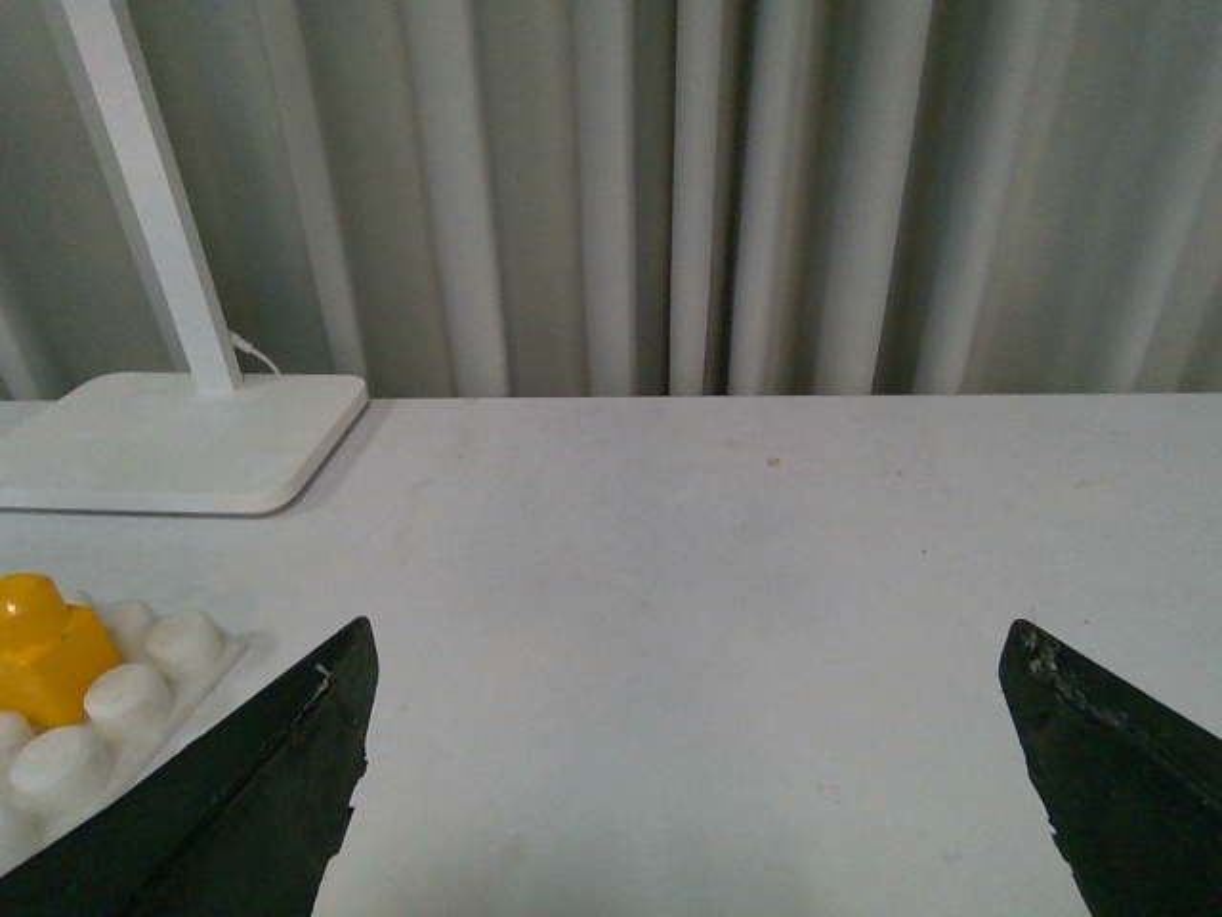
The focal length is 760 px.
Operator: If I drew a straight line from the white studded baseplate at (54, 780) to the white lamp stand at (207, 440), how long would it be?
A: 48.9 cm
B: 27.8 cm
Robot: B
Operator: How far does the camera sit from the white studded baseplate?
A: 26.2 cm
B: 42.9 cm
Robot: A
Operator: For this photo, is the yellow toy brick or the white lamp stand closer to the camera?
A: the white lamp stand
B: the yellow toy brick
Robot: B
